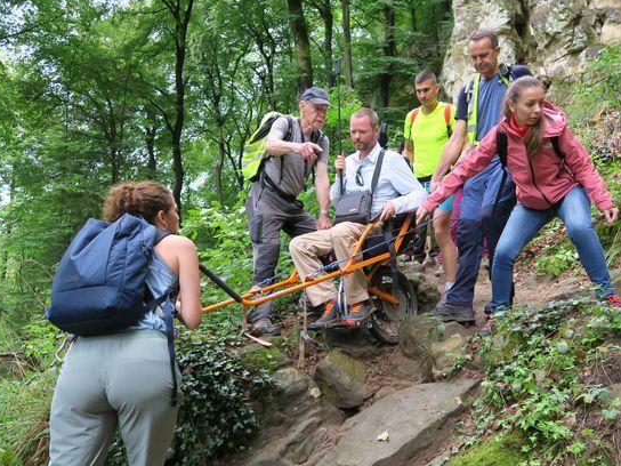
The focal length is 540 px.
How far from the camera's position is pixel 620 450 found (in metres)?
2.51

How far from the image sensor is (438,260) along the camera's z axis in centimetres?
770

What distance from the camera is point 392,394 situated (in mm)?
4195

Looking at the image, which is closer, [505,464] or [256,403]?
[505,464]

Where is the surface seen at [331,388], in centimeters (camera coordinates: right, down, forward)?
(18, 130, 447)

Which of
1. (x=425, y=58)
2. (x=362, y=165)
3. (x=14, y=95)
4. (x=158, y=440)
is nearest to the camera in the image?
(x=158, y=440)

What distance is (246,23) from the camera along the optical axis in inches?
731

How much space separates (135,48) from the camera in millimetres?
16704

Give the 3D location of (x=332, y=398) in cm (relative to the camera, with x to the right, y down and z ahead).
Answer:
(19, 138, 446)

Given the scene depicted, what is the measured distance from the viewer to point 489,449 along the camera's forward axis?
287 cm

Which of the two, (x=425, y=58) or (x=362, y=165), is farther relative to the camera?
(x=425, y=58)

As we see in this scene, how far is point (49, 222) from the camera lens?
555 inches

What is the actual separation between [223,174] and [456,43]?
14077 mm

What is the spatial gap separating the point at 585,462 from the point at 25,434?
4366 mm

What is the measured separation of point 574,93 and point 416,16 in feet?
34.6

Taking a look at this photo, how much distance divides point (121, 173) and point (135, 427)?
15.8m

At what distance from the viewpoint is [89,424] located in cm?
257

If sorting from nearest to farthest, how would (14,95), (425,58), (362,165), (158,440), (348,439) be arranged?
(158,440) → (348,439) → (362,165) → (14,95) → (425,58)

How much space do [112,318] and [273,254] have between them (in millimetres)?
2753

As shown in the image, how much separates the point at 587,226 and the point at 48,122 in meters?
16.0

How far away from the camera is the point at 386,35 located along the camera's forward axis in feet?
59.8

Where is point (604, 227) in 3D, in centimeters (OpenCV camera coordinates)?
(321, -6, 584)

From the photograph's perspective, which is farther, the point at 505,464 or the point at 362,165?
the point at 362,165
